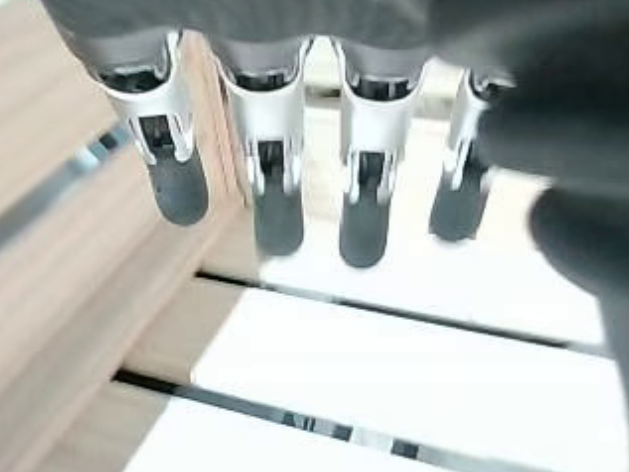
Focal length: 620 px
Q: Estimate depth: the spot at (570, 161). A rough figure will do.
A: I'd say 6 cm.
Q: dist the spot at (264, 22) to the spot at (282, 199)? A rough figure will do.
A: That's roughly 7 cm.
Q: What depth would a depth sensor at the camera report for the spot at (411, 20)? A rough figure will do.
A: The depth is 8 cm.
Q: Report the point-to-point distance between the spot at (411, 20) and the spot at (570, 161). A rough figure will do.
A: About 3 cm, straight-line.
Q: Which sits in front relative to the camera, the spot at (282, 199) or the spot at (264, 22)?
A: The spot at (264, 22), I think.
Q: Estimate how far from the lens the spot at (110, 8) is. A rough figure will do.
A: The depth is 9 cm.
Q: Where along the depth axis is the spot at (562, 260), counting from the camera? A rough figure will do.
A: The camera is 6 cm from the spot at (562, 260).
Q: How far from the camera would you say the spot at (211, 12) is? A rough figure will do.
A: Close to 9 cm.
